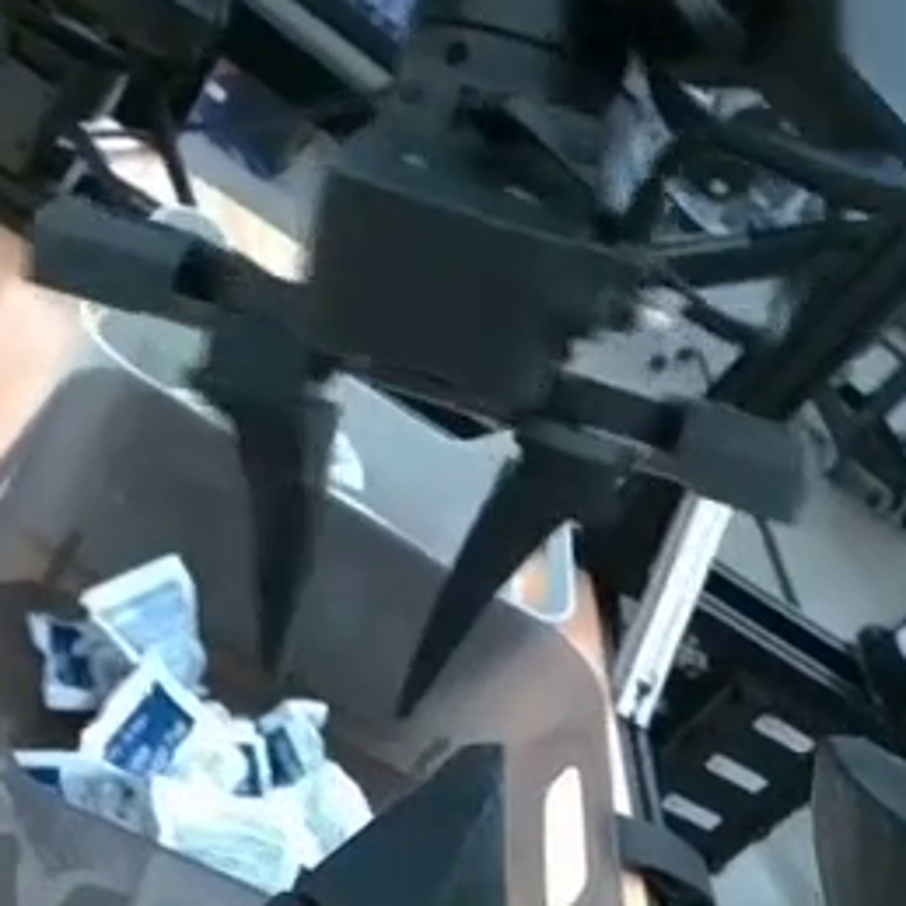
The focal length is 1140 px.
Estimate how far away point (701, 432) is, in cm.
25.4
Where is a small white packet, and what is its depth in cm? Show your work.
Position in the image: (138, 603)
Opposite edges: (128, 571), (175, 676)
Size in the image = √((175 − 128)² + (676 − 571)²) = 115 px
True size ≈ 3.3 cm
Distance from the camera = focal length × true size / size in the image = 1140 × 3.3 / 115 = 32.7 cm
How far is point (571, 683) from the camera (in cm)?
39.7
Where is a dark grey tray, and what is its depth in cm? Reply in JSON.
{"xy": [113, 484], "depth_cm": 34.9}
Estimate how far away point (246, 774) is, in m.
0.34
